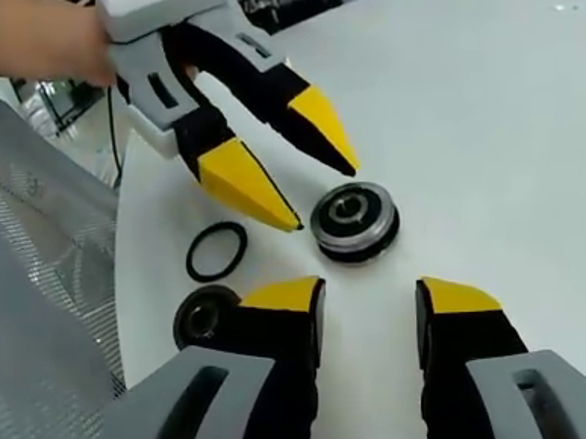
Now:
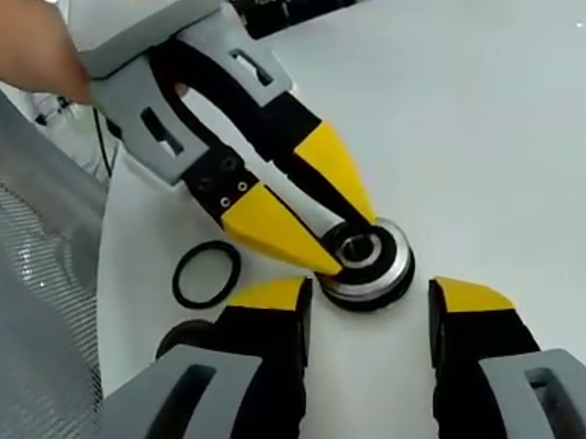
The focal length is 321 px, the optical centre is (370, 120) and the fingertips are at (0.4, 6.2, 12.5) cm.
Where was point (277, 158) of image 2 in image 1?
[272, 118]
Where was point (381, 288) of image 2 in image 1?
[368, 239]
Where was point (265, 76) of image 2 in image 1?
[264, 52]
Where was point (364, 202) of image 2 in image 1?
[347, 148]
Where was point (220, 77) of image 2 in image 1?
[226, 53]
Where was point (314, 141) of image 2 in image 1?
[305, 97]
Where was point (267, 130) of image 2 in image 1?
[265, 92]
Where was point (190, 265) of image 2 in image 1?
[201, 244]
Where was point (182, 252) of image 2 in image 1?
[194, 234]
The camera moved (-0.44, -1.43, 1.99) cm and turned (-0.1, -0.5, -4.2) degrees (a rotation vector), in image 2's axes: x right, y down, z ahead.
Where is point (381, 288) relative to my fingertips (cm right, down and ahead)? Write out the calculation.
Same point in image 1: (368, 239)
Lens distortion: too large to triangulate
Estimated depth ≈ 11.0 cm
Right of the camera ≈ 0.4 cm
Down from the camera ≈ 6.4 cm
From the fingertips = (right, down, depth) − fingertips = (0.4, 6.4, 11.0) − (0.4, 6.2, 12.5) = (0.0, 0.2, -1.5) cm
Would closing now pinch that exact spot? yes
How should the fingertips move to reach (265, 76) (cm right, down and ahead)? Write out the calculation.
Same point in image 1: (264, 52)
Lens distortion: too large to triangulate
Estimated depth ≈ 14.1 cm
Right of the camera ≈ -4.8 cm
Down from the camera ≈ -2.0 cm
From the fingertips = (right, down, depth) − fingertips = (-4.8, -2.0, 14.1) − (0.4, 6.2, 12.5) = (-5.2, -8.2, 1.6) cm
Would closing now pinch that exact spot? no
